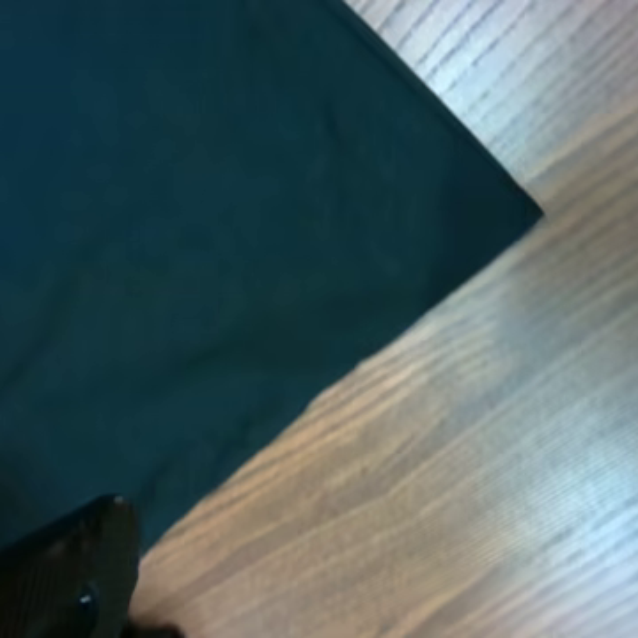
**Question:** The dark fabric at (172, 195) — how far ahead of the fingertips along the approach axis?
**Answer:** 22.8 centimetres

**Question:** what's the in-plane offset to the dark fabric from the tool tip's line
**Answer:** Left: 12.4 centimetres; up: 0.4 centimetres

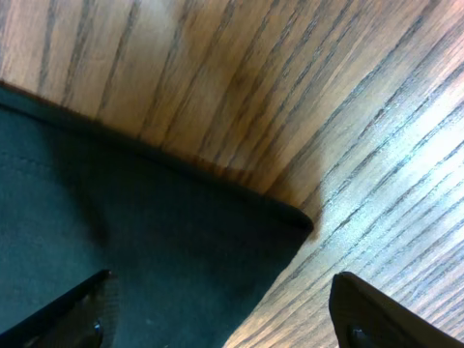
**Question:** The black fabric at (56, 202) — how far ahead of the fingertips along the approach axis?
**Answer:** 1.9 centimetres

**Question:** what's the in-plane offset to the black fabric at (56, 202) from the tool tip's line
**Answer:** Left: 5.6 centimetres; up: 1.8 centimetres

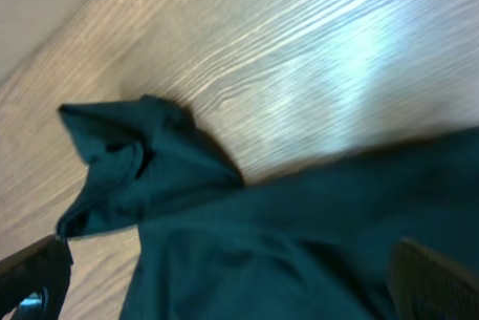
**Question:** The dark fabric at (267, 251) — how far ahead of the fingertips along the approach axis?
**Answer:** 14.4 centimetres

